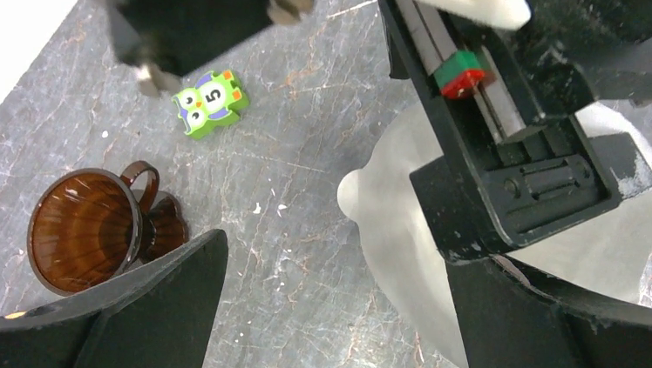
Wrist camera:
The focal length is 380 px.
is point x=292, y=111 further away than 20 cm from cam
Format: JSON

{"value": true}

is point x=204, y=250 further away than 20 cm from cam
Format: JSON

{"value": false}

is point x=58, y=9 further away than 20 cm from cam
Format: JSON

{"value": true}

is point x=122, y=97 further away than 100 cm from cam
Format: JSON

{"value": false}

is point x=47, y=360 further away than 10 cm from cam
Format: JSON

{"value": false}

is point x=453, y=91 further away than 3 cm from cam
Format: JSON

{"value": true}

